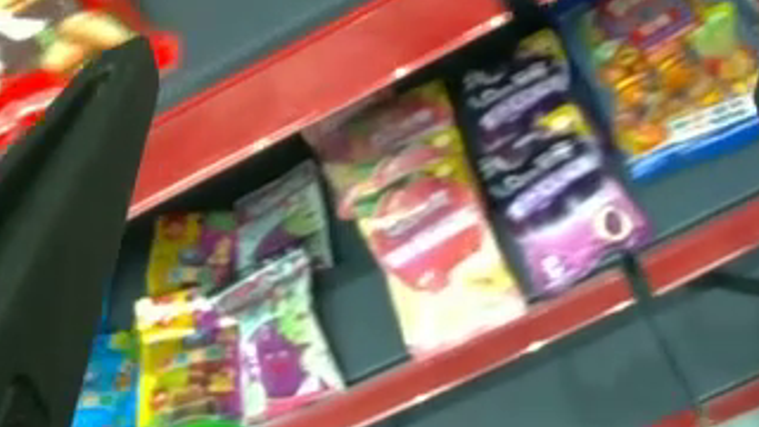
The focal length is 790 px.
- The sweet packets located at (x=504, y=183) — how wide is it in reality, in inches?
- 4.7 inches
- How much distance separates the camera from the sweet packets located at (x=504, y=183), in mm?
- 739 millimetres
